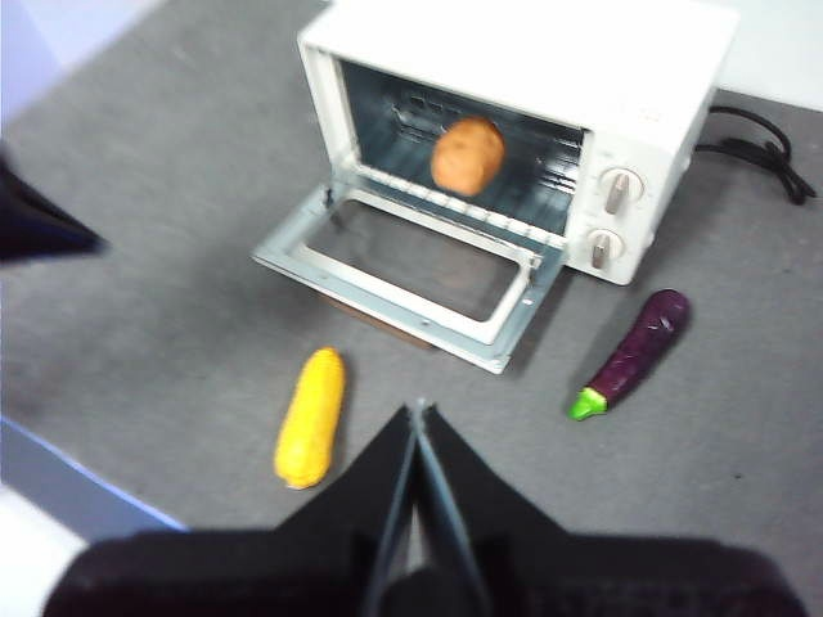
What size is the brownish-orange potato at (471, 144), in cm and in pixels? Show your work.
Real size ≈ 7.7 cm
Opposite edges: (455, 192), (480, 118)
Apparent size = √((480 - 455)² + (192 - 118)²) = 78 px
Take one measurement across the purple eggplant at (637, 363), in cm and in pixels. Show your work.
Real size ≈ 3.8 cm
Opposite edges: (617, 349), (649, 372)
Apparent size = √((649 - 617)² + (372 - 349)²) = 39 px
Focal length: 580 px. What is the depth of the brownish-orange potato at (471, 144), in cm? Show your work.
Depth = focal length × real size / apparent size = 580 × 7.7 / 78 = 57.3 cm
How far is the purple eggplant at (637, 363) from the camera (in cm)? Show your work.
Depth = focal length × real size / apparent size = 580 × 3.8 / 39 = 56.5 cm
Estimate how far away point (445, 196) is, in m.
0.631
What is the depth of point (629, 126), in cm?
45.3
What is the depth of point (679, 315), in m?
0.550
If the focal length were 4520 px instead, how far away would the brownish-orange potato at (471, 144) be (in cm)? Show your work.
Depth = focal length × real size / apparent size = 4520 × 7.7 / 78 = 446.2 cm
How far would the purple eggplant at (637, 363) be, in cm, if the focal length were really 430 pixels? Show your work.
Depth = focal length × real size / apparent size = 430 × 3.8 / 39 = 41.9 cm
